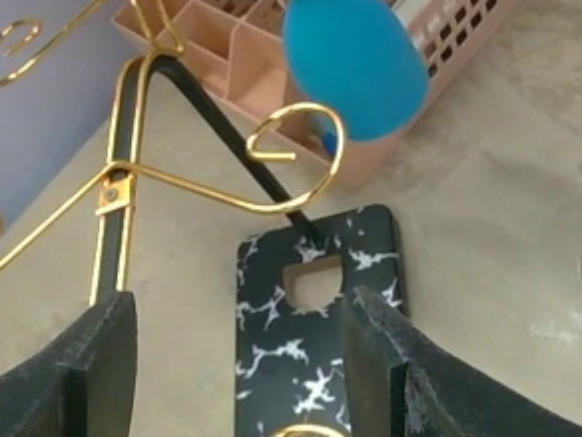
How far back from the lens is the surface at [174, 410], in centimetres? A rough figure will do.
65 centimetres.
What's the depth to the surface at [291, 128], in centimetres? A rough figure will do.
70 centimetres.
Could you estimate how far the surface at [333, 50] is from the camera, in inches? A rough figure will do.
19 inches.
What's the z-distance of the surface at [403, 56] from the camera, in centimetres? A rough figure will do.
50 centimetres.
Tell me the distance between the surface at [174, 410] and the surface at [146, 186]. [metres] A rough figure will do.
0.25 metres.
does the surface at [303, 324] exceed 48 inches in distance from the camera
No.
